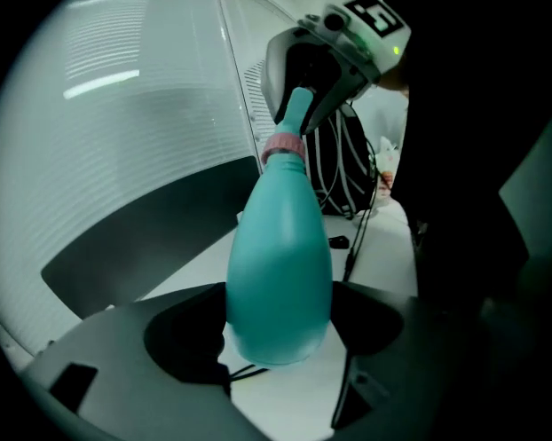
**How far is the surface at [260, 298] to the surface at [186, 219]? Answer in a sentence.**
The distance of the surface at [260, 298] from the surface at [186, 219] is about 41.2 centimetres.

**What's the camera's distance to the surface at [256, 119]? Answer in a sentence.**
The depth of the surface at [256, 119] is 53.9 centimetres.

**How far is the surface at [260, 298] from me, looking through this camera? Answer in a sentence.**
Seen from the camera, the surface at [260, 298] lies at a depth of 6.3 centimetres.

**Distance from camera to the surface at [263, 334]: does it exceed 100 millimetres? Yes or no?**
No

